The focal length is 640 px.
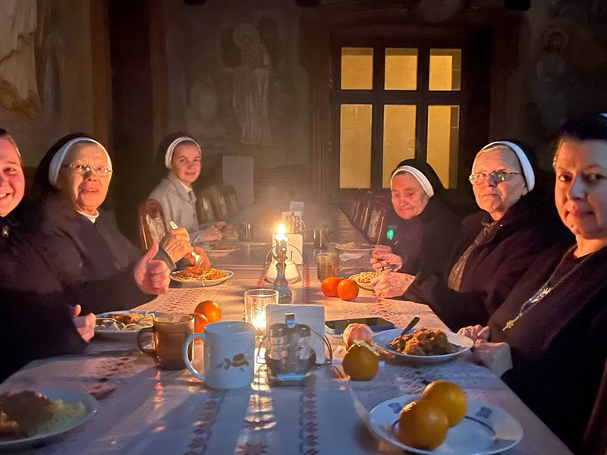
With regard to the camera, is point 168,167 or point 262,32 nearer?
point 168,167

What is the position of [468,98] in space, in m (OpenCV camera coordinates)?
(2.02, -1.58, 7.77)

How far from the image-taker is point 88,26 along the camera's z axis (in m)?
5.87

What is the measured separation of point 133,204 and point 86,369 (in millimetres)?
5523

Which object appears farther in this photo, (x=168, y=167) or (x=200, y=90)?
(x=200, y=90)

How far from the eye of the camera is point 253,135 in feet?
23.9

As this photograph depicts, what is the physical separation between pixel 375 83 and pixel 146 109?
2784 mm

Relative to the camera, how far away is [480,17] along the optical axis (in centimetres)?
718

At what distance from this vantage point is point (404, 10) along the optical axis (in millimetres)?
7185

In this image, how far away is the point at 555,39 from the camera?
7.26 meters

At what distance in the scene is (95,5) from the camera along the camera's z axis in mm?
6015

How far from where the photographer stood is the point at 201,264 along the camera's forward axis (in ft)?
10.5

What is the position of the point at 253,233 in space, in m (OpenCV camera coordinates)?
(-0.36, 0.04, 4.69)

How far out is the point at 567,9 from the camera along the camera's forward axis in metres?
7.20

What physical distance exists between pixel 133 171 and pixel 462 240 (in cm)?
444

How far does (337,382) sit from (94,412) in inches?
22.2

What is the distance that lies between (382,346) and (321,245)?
2343 mm

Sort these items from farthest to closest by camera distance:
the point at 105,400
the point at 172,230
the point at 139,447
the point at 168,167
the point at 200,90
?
1. the point at 200,90
2. the point at 168,167
3. the point at 172,230
4. the point at 105,400
5. the point at 139,447

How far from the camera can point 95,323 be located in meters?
1.93

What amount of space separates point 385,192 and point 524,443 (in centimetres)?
665

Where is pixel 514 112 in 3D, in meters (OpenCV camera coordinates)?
(2.45, -1.33, 7.35)

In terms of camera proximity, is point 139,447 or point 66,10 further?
point 66,10

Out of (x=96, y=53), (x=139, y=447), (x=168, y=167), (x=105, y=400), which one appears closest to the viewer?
(x=139, y=447)
